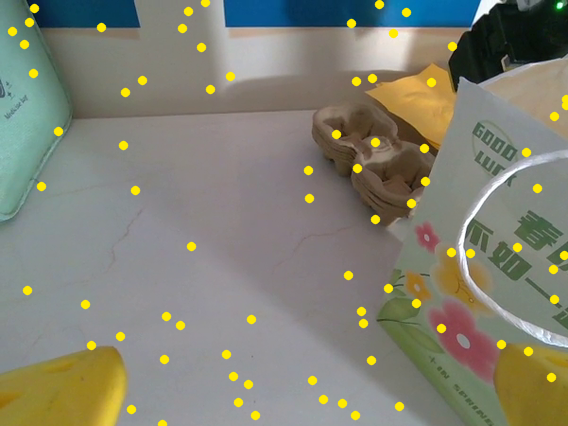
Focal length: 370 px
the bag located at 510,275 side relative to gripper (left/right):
right
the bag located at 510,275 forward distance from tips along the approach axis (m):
0.111
